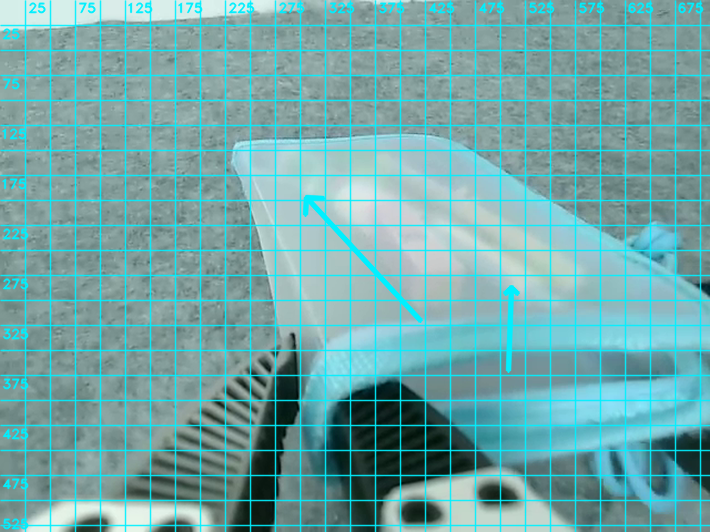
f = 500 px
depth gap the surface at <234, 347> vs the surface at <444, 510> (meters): 0.14
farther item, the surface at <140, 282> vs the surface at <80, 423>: surface at <140, 282>
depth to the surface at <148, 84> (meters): 0.30
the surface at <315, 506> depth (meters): 0.18
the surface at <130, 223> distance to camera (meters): 0.25
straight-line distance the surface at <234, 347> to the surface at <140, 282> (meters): 0.06
